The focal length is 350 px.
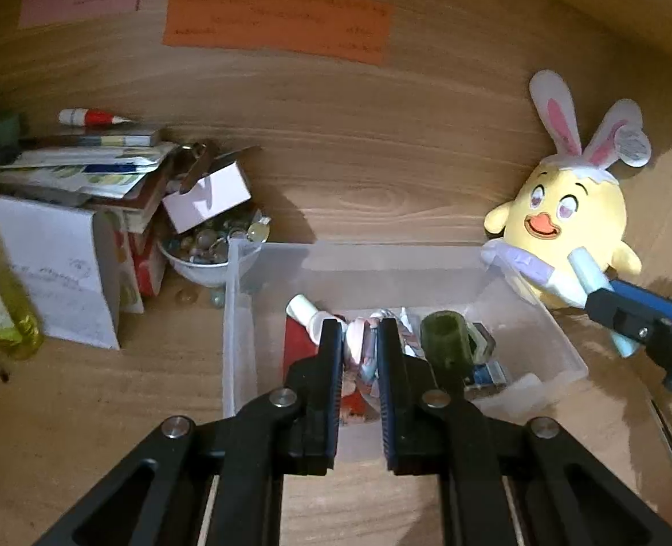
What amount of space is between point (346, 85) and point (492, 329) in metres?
0.288

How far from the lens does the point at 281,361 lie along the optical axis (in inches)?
11.07

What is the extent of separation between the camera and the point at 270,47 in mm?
267

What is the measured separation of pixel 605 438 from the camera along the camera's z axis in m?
0.242

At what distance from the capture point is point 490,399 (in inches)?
7.62

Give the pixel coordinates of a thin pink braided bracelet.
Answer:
(362, 358)

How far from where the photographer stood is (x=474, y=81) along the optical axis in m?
0.315

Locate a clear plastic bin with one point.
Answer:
(233, 318)

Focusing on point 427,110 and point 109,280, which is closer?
point 109,280

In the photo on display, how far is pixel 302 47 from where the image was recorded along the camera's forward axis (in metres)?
0.272

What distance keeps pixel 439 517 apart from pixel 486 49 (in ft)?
1.405

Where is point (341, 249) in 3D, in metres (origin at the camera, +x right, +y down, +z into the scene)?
(0.005, -0.019, 0.291)

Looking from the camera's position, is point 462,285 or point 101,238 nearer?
point 101,238

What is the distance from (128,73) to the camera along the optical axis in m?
0.249

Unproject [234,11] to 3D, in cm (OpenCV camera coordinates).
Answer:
(-9.5, -22.6, 23.7)

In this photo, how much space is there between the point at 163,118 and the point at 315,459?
1.094 feet

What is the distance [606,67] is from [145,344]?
62.0 centimetres

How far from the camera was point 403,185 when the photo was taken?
1.284 feet

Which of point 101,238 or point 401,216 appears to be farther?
point 401,216
